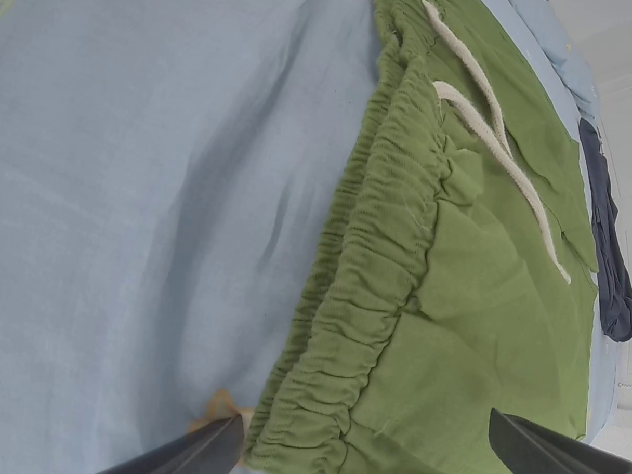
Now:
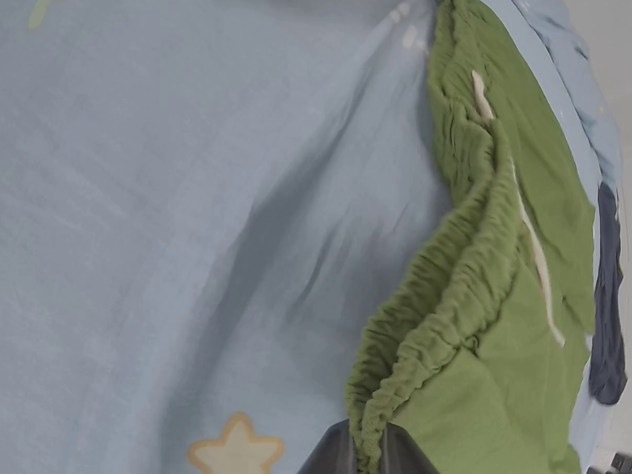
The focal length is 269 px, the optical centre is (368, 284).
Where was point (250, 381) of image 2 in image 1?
[221, 358]
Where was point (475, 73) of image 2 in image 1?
[426, 1]
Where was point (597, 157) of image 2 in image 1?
[572, 95]
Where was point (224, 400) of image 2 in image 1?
[196, 384]
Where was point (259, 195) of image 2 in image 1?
[199, 152]
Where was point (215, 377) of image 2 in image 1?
[180, 359]
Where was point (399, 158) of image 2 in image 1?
[355, 97]
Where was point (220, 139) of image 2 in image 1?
[151, 104]
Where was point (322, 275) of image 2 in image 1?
[284, 227]
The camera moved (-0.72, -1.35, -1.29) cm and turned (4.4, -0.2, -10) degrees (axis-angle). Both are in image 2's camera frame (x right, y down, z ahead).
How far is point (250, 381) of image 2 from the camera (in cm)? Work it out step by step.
Match in image 1: (221, 358)
Lens distortion: too large to triangulate
Estimated depth ≈ 8.6 cm
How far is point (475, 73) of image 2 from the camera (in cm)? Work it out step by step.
Match in image 1: (426, 1)
Lens distortion: too large to triangulate
Estimated depth ≈ 12.8 cm
